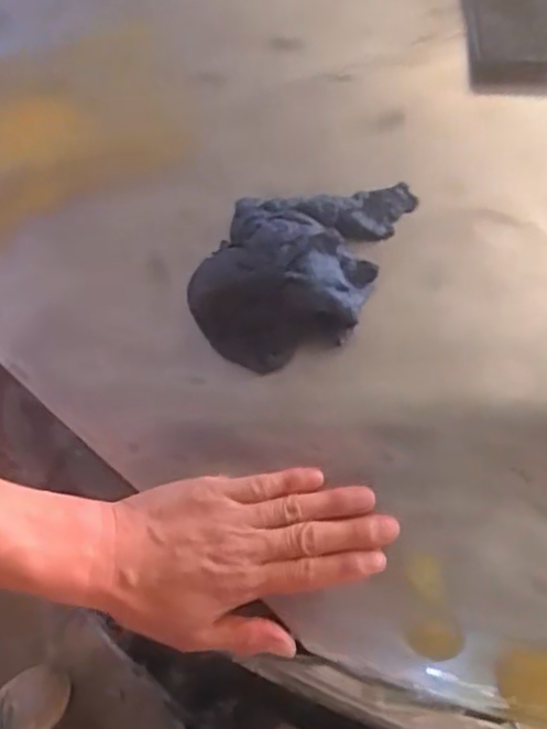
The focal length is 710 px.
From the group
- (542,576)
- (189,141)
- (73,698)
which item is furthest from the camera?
(73,698)

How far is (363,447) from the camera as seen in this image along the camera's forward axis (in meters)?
0.463

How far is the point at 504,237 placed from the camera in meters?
0.504

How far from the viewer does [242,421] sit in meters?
0.480

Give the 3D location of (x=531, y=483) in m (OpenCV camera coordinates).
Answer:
(0.167, 0.078, 0.444)

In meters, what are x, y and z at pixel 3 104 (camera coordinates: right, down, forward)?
(-0.206, -0.199, 0.584)

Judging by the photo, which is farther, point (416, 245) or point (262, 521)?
point (416, 245)

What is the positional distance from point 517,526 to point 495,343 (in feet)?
0.404

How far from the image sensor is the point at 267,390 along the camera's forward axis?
0.481m

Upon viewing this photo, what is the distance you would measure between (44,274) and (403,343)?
266mm

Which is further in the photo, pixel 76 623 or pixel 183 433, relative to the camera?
pixel 76 623

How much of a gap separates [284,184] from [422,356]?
159mm

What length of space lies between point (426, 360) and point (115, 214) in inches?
9.72

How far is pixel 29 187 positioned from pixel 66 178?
2.9 centimetres

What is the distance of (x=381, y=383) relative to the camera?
18.52 inches

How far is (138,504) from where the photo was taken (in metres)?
0.453

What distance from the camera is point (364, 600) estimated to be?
1.463 ft

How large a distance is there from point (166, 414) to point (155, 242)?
0.125m

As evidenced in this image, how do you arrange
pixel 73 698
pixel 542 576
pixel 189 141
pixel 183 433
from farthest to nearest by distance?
pixel 73 698 → pixel 189 141 → pixel 183 433 → pixel 542 576

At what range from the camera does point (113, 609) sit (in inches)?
17.02

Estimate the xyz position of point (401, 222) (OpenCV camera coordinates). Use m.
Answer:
(0.092, -0.098, 0.508)

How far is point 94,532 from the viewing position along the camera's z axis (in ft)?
1.416

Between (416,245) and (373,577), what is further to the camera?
(416,245)
